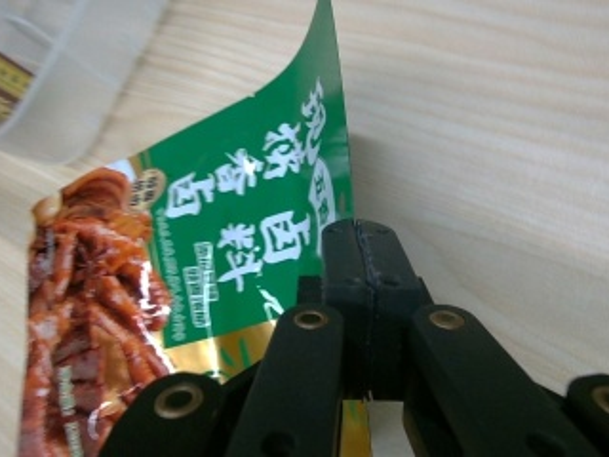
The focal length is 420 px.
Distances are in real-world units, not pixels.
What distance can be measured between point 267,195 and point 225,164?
27 millimetres

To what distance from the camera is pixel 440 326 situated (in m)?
0.072

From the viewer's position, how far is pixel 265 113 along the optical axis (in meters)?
0.190

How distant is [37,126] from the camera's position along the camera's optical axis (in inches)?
8.40

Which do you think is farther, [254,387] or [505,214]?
[505,214]

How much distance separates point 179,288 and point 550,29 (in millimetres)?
192

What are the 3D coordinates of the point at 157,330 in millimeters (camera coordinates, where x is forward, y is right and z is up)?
(184, -65, -45)

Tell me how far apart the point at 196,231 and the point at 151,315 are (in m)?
0.042

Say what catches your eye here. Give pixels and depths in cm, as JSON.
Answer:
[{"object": "pouch", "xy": [231, 229], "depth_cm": 18.2}]

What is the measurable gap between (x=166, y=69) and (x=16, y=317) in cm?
15.7

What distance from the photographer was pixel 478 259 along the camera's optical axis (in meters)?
0.153

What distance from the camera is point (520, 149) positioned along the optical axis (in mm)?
158

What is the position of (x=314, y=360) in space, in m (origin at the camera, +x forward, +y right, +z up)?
(0.064, 0.002, -0.021)

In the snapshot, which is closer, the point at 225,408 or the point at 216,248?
the point at 225,408

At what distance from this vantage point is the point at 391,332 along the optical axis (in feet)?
0.266

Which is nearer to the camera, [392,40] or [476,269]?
[476,269]

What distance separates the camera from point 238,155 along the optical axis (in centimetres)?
18.9

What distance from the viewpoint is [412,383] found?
0.256 feet
